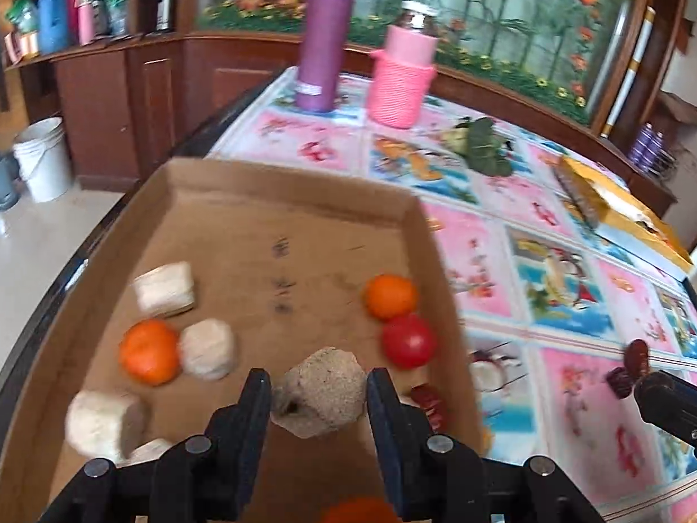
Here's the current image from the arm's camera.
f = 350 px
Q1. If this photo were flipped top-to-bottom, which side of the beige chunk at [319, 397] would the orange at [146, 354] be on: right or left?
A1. left

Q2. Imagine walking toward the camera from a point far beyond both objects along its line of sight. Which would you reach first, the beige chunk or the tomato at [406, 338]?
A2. the tomato

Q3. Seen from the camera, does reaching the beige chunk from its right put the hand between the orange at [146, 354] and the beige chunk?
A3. no

